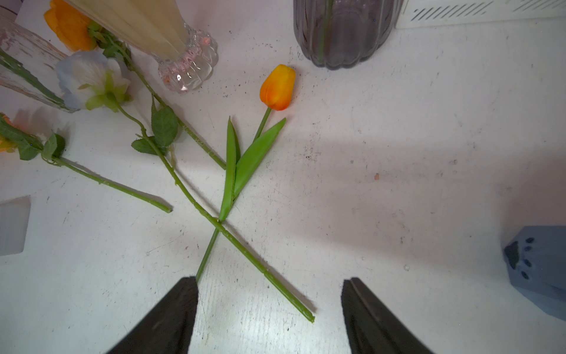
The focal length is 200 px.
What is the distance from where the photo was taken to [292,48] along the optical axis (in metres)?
0.25

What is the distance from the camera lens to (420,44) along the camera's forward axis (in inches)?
8.18

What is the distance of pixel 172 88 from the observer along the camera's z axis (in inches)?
11.19

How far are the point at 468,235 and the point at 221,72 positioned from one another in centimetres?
31.3

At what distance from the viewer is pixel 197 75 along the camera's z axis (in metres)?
0.27

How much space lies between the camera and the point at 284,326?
0.621ft

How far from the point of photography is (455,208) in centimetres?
17.2

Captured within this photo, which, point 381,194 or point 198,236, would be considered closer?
point 381,194

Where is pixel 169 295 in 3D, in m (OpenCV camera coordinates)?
(-0.042, 0.046, 0.081)

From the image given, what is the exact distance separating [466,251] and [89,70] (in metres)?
0.46

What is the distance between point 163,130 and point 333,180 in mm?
217

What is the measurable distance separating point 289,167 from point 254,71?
0.13 metres

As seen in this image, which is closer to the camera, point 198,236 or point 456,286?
point 456,286

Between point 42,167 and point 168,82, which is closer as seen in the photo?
point 168,82

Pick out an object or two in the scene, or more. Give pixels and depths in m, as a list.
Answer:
- long loose stem (243, 250): 0.209 m

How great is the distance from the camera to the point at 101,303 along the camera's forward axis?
0.25 metres

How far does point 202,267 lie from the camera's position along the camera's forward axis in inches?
8.63

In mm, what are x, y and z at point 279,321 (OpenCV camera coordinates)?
(6, 131, 191)
